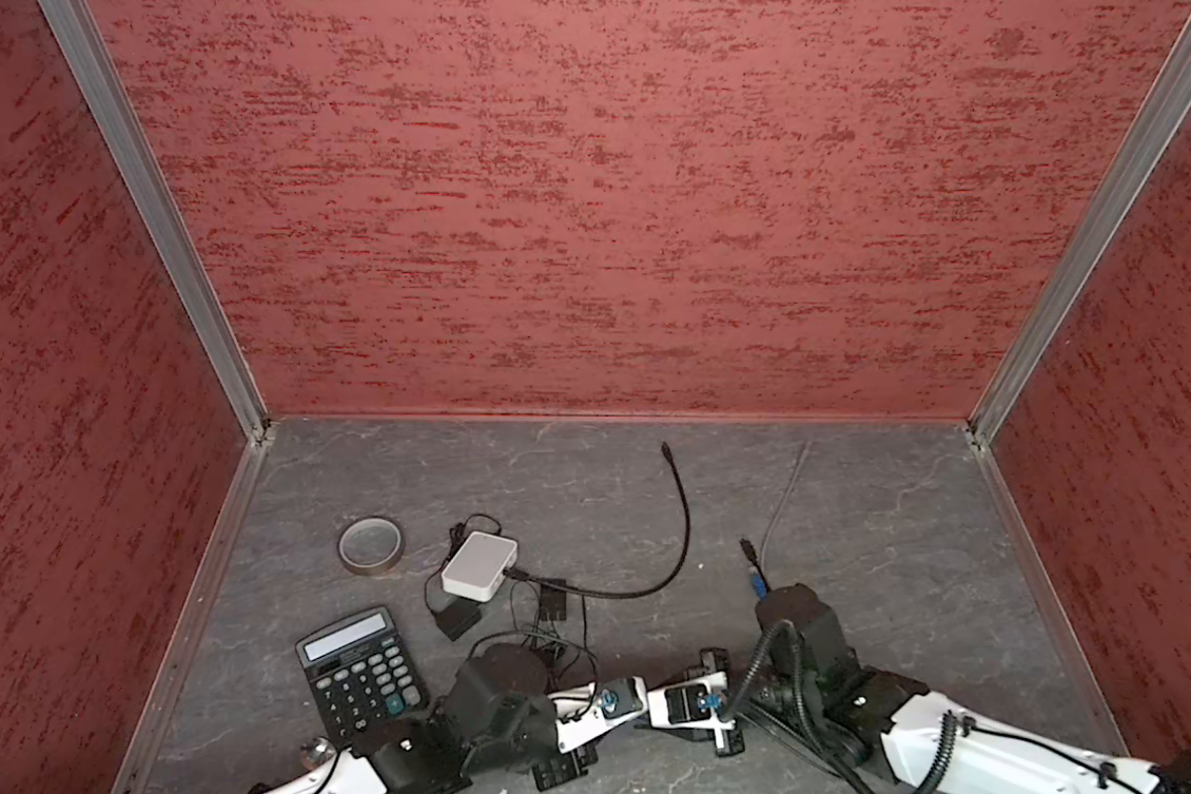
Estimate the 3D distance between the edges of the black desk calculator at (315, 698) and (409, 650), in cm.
12.0
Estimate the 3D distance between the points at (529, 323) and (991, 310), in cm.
67.8
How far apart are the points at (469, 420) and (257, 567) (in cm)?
39.6
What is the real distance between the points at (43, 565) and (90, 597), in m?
0.079
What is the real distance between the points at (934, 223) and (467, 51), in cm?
62.6
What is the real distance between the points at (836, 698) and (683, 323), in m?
0.634
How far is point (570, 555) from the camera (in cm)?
107.9
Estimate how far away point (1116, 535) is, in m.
0.979
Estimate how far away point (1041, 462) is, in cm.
114.3
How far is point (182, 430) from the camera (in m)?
1.060
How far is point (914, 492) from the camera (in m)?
1.158
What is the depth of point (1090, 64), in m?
0.860
